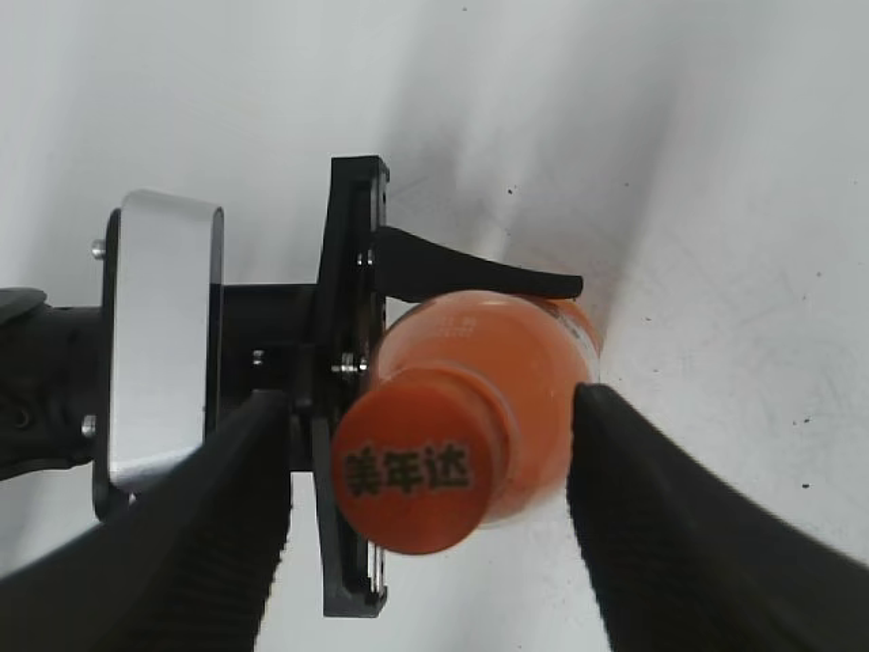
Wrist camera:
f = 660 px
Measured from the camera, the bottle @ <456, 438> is 11.1 cm away.
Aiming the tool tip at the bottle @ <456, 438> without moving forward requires 0.4 cm right and 0.7 cm up.
